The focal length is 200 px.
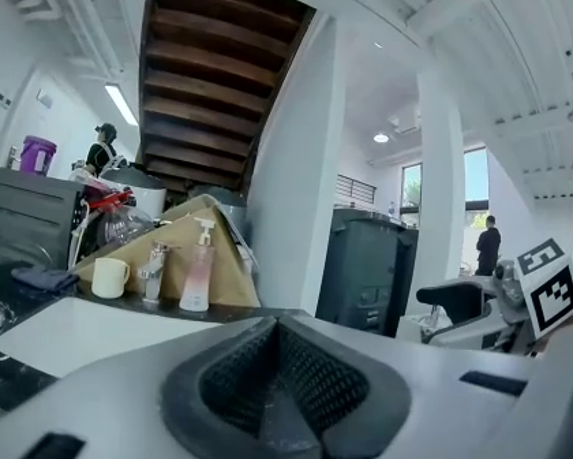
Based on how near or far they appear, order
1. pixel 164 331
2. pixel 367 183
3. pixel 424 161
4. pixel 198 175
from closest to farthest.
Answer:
pixel 164 331 < pixel 424 161 < pixel 198 175 < pixel 367 183

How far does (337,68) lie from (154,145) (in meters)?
2.055

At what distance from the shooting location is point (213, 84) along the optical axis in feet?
5.160

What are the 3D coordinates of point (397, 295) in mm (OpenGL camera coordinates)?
(839, -504, -1437)

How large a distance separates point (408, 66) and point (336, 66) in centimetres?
88.3

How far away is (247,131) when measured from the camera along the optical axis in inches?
77.38

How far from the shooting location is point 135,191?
121.7 cm

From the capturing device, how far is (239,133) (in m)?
1.955

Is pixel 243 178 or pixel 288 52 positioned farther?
pixel 243 178

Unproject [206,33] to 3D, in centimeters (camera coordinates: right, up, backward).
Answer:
(-60.5, 152.6, -114.5)

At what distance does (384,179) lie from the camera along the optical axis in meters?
5.379

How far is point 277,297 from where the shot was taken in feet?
4.045

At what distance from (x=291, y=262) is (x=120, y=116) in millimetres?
3886

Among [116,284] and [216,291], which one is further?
[216,291]

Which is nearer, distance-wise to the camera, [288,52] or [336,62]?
[336,62]

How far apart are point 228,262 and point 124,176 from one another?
3.921 ft

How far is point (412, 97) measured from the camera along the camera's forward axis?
9.741 feet

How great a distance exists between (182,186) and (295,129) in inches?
66.93

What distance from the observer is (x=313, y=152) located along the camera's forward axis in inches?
44.05

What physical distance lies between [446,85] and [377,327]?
187.2 centimetres

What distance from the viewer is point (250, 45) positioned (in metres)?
1.279

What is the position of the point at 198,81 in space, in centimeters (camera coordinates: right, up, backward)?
(-79.3, 135.2, -152.1)

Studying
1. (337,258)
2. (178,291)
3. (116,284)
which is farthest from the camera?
(337,258)
